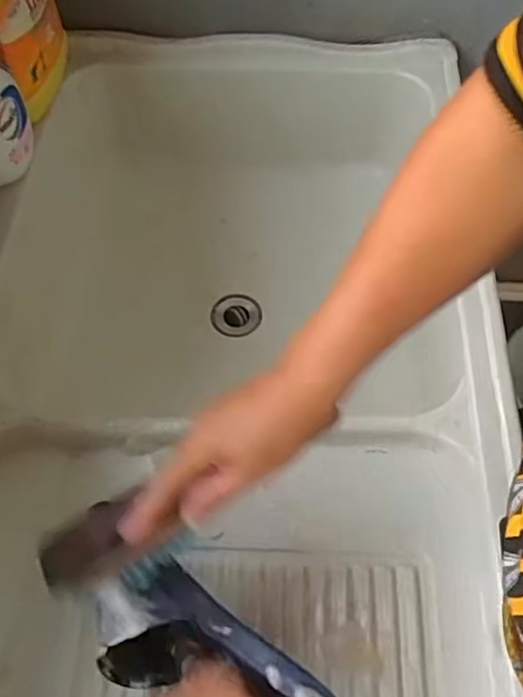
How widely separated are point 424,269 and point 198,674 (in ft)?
0.959

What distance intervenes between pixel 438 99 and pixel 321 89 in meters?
0.141

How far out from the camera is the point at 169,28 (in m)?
0.786

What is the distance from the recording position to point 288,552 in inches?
21.21

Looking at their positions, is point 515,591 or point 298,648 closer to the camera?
point 515,591

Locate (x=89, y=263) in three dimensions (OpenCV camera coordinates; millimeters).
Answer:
(-229, -113, 845)

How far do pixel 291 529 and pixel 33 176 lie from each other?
1.754 ft

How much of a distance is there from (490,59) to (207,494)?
291 millimetres

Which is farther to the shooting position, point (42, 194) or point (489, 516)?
point (42, 194)

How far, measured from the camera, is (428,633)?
49.3 cm

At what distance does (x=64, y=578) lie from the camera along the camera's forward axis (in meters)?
0.415

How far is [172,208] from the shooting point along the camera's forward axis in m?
0.862

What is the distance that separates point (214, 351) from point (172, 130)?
11.84 inches

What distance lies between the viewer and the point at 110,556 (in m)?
0.415

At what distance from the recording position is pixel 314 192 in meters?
0.866

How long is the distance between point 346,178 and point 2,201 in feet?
1.426

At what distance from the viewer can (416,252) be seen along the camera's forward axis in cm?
36.1

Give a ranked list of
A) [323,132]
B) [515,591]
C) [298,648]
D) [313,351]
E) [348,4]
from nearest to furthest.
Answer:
[515,591]
[313,351]
[298,648]
[348,4]
[323,132]

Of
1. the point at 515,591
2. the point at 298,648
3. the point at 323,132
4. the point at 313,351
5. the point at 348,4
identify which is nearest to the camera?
the point at 515,591

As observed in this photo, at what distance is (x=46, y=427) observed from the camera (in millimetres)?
602

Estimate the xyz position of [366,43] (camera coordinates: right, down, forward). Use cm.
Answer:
(12.9, -37.6, 79.3)

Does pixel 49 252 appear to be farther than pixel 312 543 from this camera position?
Yes

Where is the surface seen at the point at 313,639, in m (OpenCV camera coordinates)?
(0.039, 0.221, 0.497)
